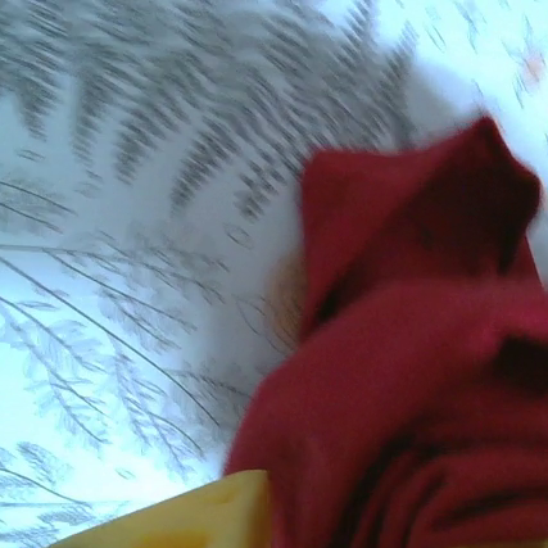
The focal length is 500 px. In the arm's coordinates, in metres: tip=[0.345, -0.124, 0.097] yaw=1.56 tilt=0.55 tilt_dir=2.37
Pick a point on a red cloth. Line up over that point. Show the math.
Red cloth: pixel (456, 404)
Spot straight below the gripper: (332, 491)
Offset right in the image ≈ 0.014 m
Offset up in the image ≈ 0.019 m
Image right, in the arm's axes = (cos(yaw), sin(yaw)) = (cos(1.56), sin(1.56)) = (0.011, 1.000)
Image up, in the arm's axes = (-sin(yaw), cos(yaw)) = (-1.000, 0.011)
Move = offset right × image right + offset up × image up = 0.014 × (0.011, 1.000) + 0.019 × (-1.000, 0.011) = (-0.019, 0.014) m
Goal = tip + move = (0.345, -0.124) + (-0.019, 0.014) = (0.326, -0.110) m
Distance to move = √((-0.019)² + 0.014²) = 0.024 m
Lined up before moving (within 0.02 m)? 0.024 ≥ 0.02, so no
